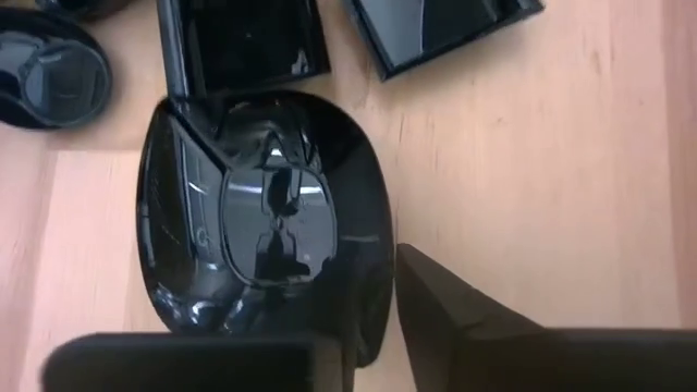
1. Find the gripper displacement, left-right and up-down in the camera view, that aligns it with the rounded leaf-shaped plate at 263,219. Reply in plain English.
Jog 3.5 centimeters left and 1.3 centimeters up.
